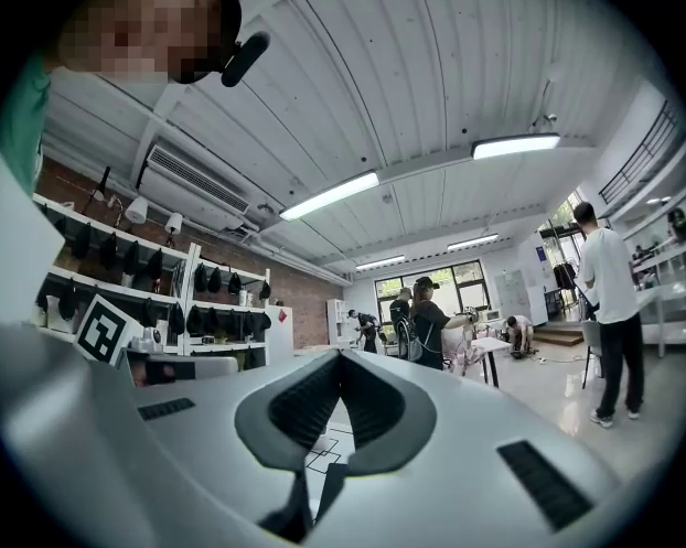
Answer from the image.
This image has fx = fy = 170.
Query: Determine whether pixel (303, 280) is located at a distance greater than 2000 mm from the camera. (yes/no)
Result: yes
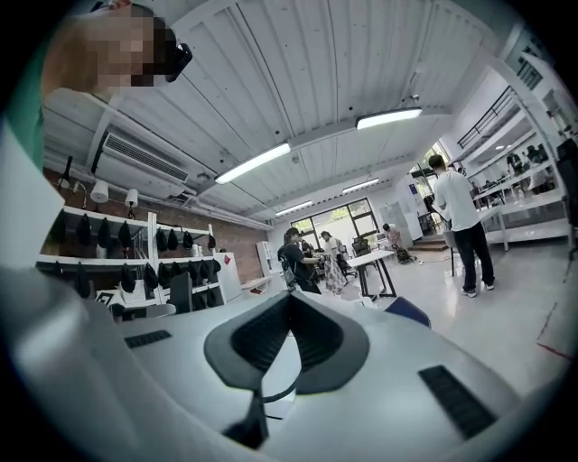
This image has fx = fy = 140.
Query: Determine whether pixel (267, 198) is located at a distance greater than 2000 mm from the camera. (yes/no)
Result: yes
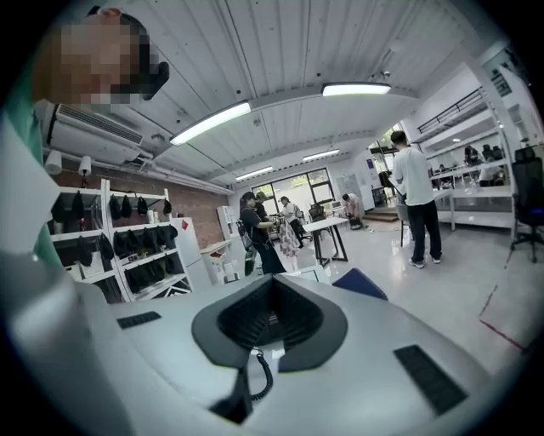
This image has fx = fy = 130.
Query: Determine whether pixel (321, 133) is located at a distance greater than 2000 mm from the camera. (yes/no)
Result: yes
